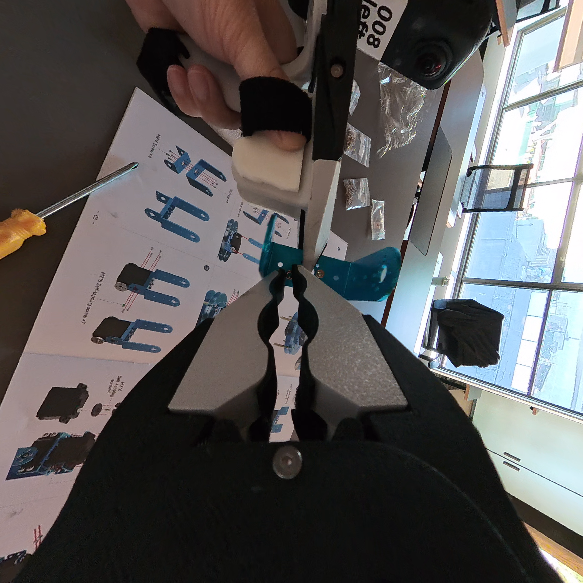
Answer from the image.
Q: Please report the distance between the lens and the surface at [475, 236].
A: 318.4 cm
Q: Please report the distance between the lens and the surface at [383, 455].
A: 5.1 cm
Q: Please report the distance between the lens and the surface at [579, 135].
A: 272.1 cm
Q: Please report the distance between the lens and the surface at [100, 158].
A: 17.7 cm
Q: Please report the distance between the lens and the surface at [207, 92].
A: 13.7 cm
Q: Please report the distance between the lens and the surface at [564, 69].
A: 298.1 cm
